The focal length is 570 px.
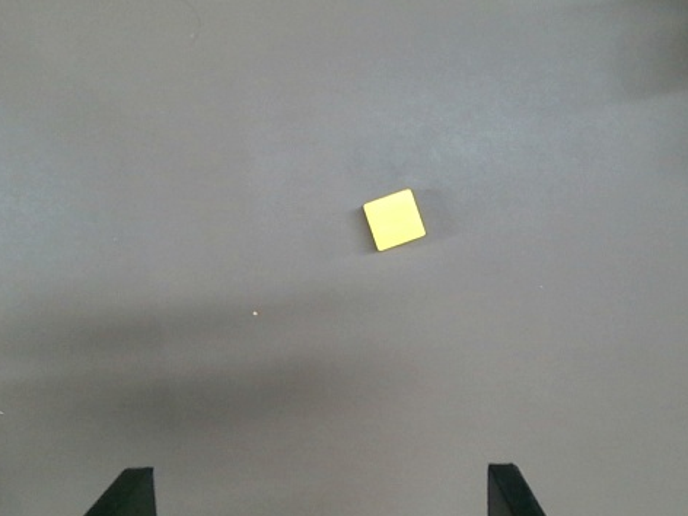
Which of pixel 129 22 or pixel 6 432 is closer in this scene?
pixel 129 22

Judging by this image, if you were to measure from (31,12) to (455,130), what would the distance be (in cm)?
46.1

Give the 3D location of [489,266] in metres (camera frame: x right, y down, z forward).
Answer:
(0.155, 0.009, 0.599)

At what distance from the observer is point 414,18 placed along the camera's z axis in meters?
0.58

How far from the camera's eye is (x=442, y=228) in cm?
59.9

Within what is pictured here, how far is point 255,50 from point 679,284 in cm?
51.3

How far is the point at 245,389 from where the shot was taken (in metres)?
0.63

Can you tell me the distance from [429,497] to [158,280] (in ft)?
1.27

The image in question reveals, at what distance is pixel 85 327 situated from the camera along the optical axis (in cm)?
62.9

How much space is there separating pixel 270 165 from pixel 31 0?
302 mm

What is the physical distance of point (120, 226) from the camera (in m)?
0.62

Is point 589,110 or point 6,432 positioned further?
point 6,432

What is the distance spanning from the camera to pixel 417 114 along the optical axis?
1.932 ft

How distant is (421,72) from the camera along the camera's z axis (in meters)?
0.58

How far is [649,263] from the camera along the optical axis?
0.59 meters

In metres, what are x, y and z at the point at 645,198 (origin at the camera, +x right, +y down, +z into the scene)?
(0.317, -0.062, 0.583)

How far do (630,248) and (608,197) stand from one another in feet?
0.20

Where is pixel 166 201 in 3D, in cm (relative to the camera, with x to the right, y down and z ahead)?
(-19.0, -6.0, 61.1)

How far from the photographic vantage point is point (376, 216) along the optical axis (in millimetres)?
557

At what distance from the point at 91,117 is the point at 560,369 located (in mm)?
573
